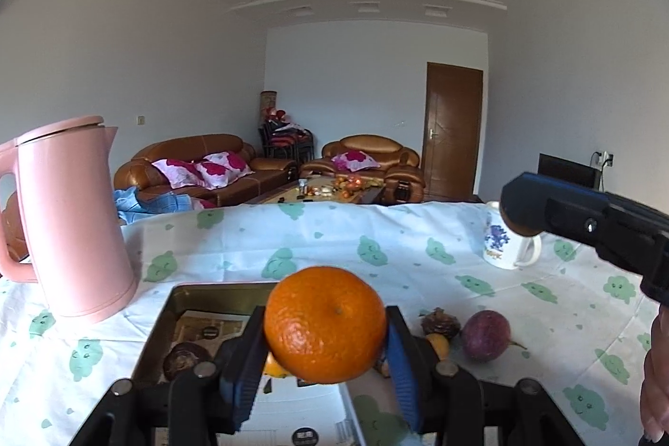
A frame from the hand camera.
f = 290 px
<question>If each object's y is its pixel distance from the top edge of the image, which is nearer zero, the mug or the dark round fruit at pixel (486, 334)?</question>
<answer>the mug</answer>
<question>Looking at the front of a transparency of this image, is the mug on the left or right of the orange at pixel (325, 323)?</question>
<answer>right</answer>
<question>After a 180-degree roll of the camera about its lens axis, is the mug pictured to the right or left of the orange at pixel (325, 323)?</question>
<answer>left</answer>
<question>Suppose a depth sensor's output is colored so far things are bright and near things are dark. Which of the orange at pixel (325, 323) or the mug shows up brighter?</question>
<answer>the mug</answer>
